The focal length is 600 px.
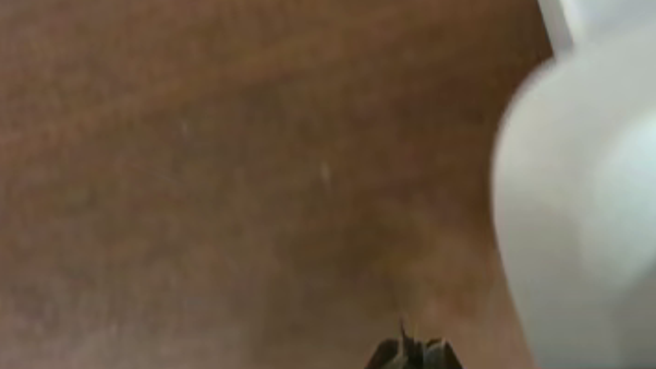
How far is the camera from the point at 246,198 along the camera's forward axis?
0.118 m

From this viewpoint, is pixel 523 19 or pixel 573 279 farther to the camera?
pixel 523 19

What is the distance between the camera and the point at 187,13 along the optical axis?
11.6cm

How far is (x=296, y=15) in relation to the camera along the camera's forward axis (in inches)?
4.34

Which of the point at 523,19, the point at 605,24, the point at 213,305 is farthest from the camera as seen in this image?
the point at 213,305

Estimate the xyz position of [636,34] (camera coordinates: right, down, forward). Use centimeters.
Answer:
(4.1, -2.0, 7.3)

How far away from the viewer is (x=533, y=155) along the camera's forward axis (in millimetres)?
80

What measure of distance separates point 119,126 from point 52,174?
0.017 m

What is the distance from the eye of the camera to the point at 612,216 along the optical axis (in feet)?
0.250

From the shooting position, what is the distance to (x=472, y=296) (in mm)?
110

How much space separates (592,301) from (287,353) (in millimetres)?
62

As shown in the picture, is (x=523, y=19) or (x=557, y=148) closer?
(x=557, y=148)

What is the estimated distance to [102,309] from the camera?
12.9 centimetres

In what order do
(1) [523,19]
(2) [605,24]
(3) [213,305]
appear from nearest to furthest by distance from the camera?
(2) [605,24]
(1) [523,19]
(3) [213,305]

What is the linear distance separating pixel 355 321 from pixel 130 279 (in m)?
0.046

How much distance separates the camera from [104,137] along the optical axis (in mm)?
123

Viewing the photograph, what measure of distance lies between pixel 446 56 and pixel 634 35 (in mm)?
37

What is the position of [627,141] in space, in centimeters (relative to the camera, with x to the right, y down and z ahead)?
(4.0, -0.6, 7.4)

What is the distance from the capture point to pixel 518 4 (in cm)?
10.0

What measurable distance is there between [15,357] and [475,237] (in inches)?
3.83

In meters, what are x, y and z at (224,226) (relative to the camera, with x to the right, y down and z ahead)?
(-0.019, 0.008, 0.120)

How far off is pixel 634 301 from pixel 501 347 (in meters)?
0.037

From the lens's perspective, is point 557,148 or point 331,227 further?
point 331,227
